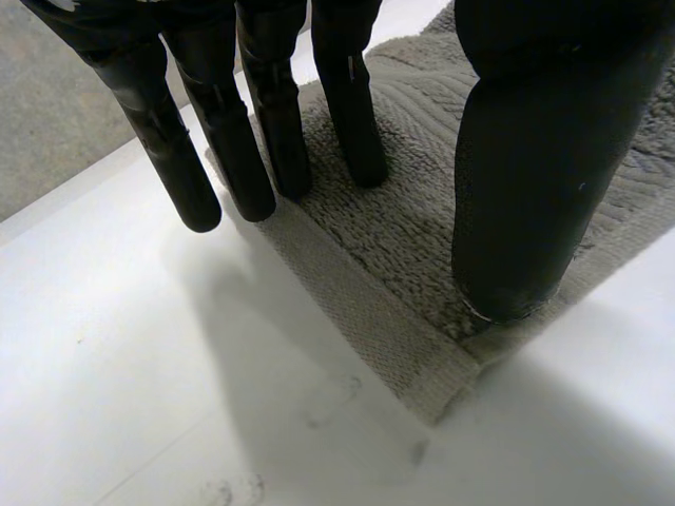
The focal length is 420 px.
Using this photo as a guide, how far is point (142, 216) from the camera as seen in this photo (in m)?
0.28

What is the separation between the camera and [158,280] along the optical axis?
199 millimetres

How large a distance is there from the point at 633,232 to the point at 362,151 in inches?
3.43

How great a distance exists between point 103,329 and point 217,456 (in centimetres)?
10.7

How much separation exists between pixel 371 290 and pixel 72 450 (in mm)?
110

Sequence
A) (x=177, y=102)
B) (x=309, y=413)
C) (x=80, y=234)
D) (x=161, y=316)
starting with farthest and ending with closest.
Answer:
(x=177, y=102), (x=80, y=234), (x=161, y=316), (x=309, y=413)

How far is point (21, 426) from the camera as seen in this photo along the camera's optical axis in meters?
0.15

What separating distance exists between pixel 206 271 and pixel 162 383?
58mm

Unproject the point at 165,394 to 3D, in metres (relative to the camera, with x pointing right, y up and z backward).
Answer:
(-0.057, -0.046, -0.136)

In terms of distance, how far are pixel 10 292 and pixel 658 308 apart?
1.159 ft

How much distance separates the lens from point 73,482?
123 mm

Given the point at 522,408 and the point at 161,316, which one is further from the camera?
the point at 161,316

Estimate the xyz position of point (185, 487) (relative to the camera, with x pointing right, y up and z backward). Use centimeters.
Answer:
(-4.0, -6.0, -10.6)

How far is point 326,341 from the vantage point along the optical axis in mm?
124

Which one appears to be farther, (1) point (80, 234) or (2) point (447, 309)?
(1) point (80, 234)

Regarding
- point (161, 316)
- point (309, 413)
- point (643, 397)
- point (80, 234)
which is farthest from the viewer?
point (80, 234)

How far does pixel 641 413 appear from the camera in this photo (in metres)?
0.08

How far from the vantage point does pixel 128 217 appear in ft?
0.97

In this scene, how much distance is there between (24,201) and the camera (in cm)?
53.5

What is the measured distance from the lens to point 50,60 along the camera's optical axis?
0.49 meters

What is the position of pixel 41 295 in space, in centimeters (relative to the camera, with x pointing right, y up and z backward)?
(-18.0, -2.4, -24.9)

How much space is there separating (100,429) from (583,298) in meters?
0.15

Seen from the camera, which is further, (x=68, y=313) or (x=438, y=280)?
(x=68, y=313)
